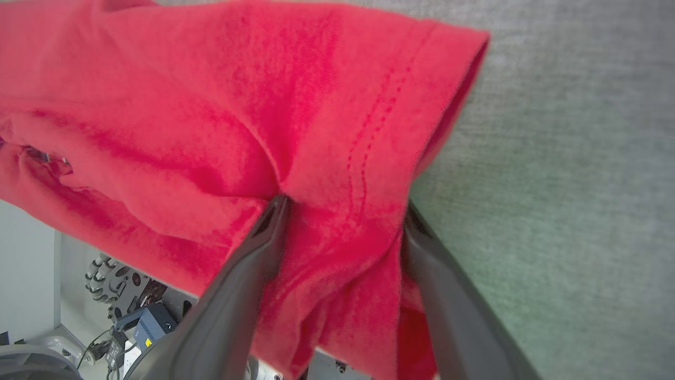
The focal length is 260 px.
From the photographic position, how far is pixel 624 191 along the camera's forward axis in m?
0.07

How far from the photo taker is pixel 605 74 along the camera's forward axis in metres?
0.06

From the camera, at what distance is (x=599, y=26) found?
2.43 inches

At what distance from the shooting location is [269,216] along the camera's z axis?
0.10 meters

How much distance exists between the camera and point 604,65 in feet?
0.21

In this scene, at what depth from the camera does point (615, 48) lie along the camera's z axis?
6.1 cm

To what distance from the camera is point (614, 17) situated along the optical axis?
60 mm

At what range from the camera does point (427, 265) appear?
0.07m
